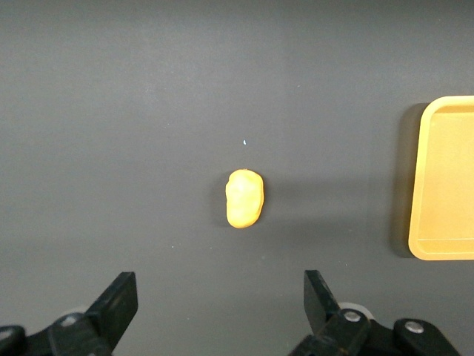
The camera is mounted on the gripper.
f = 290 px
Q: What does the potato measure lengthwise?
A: 89 millimeters
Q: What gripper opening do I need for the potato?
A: 59 millimeters
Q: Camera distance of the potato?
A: 422 millimeters
